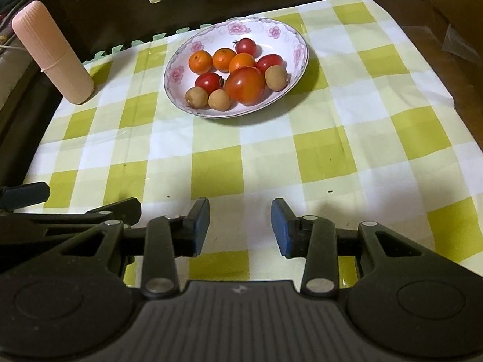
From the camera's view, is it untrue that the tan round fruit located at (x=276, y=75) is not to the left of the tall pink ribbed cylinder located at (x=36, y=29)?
no
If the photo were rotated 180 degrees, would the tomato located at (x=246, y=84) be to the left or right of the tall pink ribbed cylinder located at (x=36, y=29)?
left
